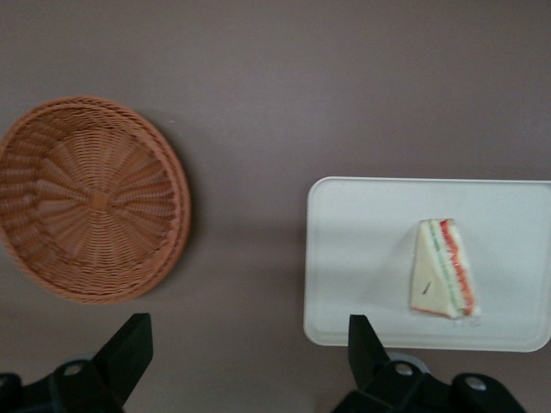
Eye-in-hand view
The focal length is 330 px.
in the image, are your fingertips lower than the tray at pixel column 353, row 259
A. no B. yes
B
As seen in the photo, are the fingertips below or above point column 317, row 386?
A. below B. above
B
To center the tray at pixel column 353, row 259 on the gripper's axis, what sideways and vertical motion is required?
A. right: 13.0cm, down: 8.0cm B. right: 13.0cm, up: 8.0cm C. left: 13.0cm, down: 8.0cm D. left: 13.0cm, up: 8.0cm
A
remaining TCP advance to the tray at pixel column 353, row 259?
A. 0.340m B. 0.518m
A
